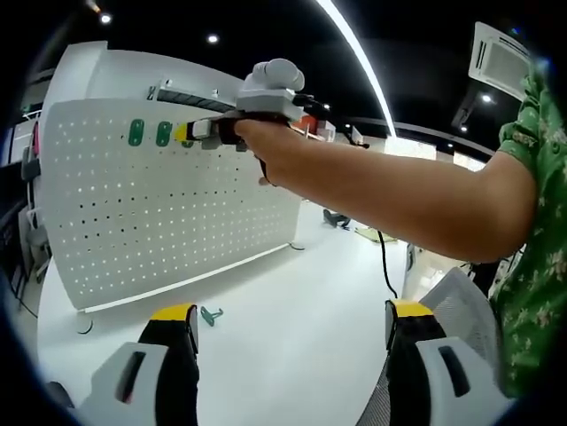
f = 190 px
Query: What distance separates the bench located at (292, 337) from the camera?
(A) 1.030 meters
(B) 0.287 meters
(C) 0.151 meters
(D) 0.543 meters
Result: B
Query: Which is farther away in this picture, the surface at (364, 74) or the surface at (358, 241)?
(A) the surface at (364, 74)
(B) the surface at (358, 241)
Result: A
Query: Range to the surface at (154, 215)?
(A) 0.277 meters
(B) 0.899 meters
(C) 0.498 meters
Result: A
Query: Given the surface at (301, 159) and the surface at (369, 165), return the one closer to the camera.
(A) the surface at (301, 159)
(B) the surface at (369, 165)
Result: B
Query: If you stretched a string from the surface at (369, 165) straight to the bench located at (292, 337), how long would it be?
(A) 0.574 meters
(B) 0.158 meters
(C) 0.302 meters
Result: C
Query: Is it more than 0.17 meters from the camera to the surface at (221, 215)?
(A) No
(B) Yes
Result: B
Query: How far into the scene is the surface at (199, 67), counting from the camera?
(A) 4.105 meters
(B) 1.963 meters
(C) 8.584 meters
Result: B
